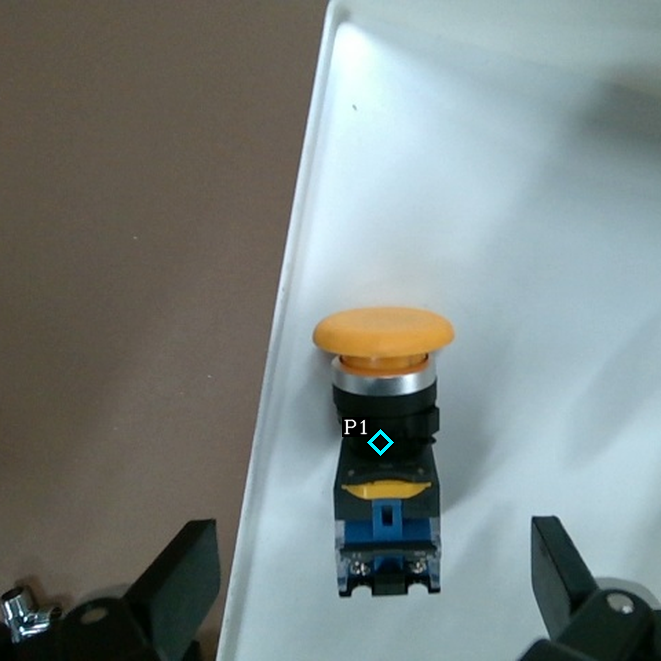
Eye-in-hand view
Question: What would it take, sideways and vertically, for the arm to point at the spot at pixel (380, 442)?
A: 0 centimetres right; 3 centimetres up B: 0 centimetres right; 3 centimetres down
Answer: A: 0 centimetres right; 3 centimetres up

